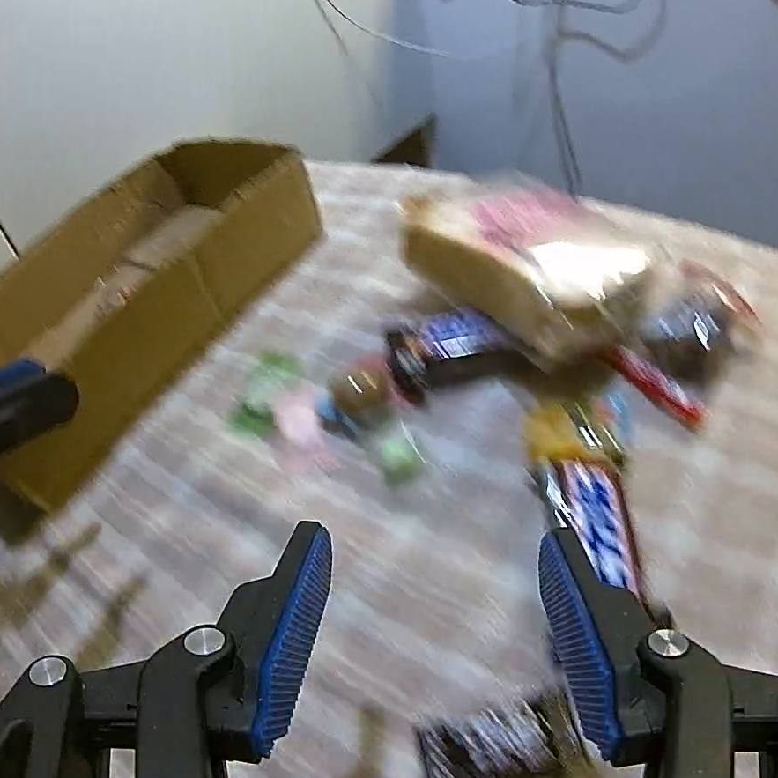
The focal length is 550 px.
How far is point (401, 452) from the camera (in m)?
0.227
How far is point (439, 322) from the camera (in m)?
0.246
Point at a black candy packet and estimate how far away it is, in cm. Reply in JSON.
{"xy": [522, 737], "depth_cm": 14.0}
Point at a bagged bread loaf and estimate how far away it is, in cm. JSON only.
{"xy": [537, 259], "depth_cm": 21.6}
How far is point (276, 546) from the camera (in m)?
0.203
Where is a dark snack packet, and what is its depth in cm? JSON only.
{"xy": [453, 347], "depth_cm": 23.9}
